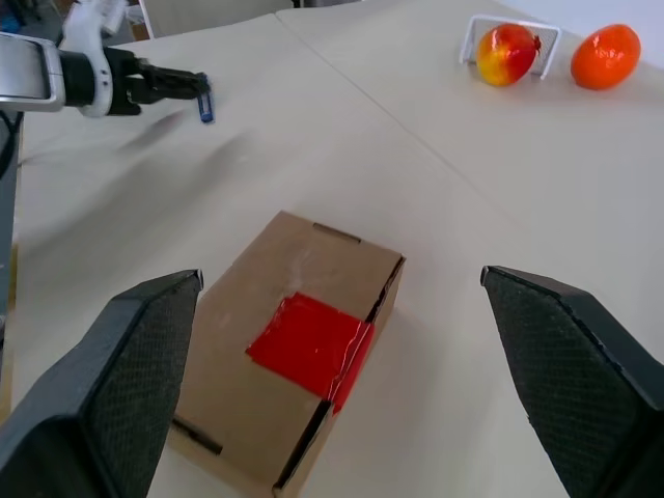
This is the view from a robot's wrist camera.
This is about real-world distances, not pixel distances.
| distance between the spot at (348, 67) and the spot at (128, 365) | 577 millimeters |
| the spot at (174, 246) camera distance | 336 millimeters |
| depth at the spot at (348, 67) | 568 millimeters |
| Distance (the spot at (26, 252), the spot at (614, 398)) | 398 millimeters |
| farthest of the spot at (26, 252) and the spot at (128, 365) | the spot at (26, 252) |
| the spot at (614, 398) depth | 60 millimeters |
